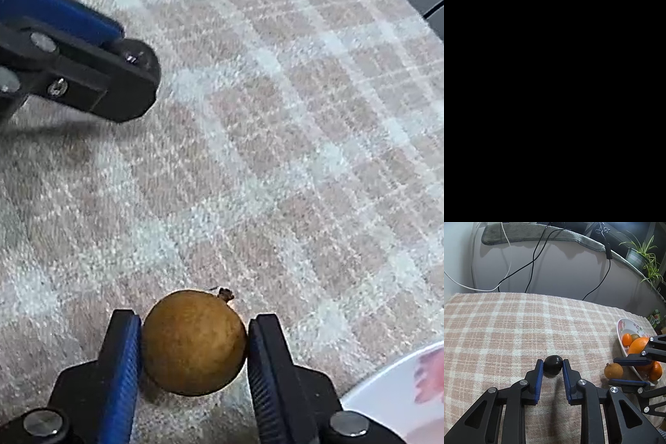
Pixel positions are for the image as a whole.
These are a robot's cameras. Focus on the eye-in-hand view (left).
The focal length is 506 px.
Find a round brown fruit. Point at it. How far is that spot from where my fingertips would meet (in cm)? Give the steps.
Where the fingertips would meet: at (193, 340), depth ≈ 12.9 cm
Round brown fruit: at (193, 353), depth ≈ 11.1 cm
Ahead = object depth - fingertip depth = 11.1 - 12.9 = -1.8 cm
Right of the fingertips ≈ 0.0 cm
Down from the fingertips ≈ -0.2 cm
Total distance = √(ahead² + right² + down²) = √((-1.8)² + 0.0² + (-0.2)²) = 1.8 cm
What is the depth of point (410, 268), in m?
0.172
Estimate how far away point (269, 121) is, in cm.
18.4
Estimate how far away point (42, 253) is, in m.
0.144
